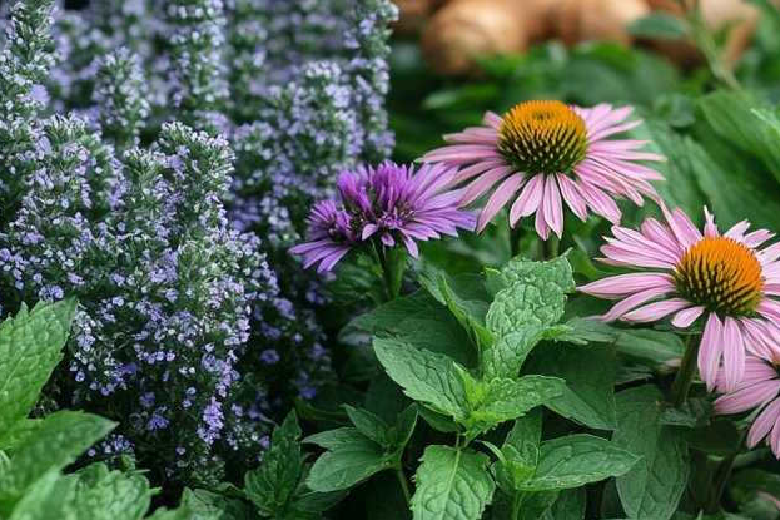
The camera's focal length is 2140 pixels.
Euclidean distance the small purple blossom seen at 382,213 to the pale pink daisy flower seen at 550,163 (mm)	53
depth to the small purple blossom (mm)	652
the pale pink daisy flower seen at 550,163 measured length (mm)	73
